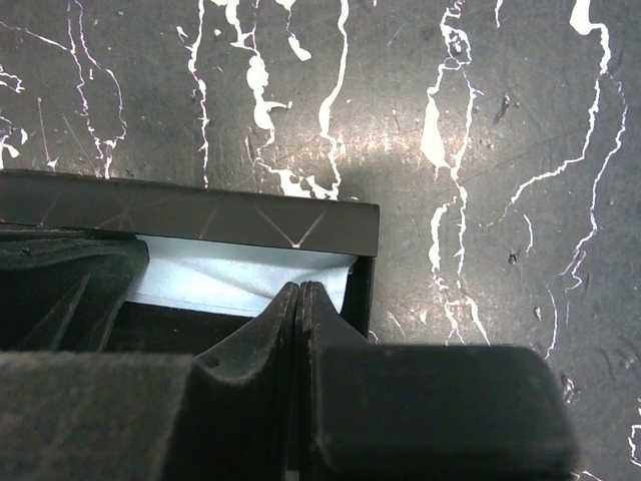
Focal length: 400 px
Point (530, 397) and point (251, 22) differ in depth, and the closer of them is point (530, 397).
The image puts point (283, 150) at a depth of 16.2 cm.
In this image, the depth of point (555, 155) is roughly 15.7 cm.
